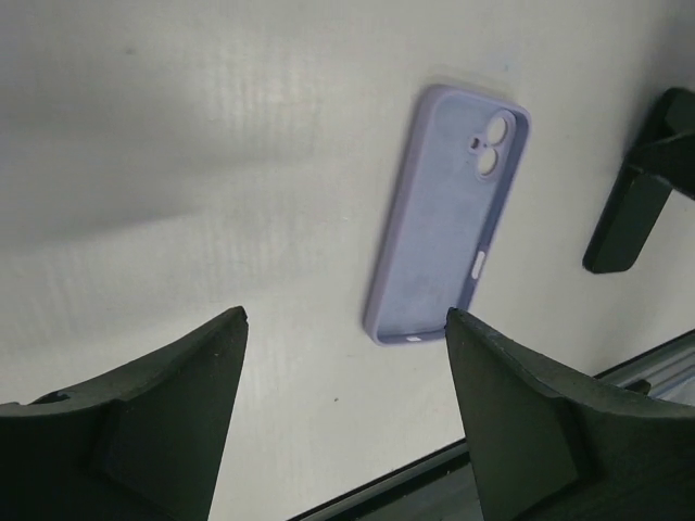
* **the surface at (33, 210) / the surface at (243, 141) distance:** 8.2 cm.
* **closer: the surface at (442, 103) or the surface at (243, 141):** The surface at (243, 141).
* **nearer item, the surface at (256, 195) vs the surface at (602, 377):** The surface at (256, 195).
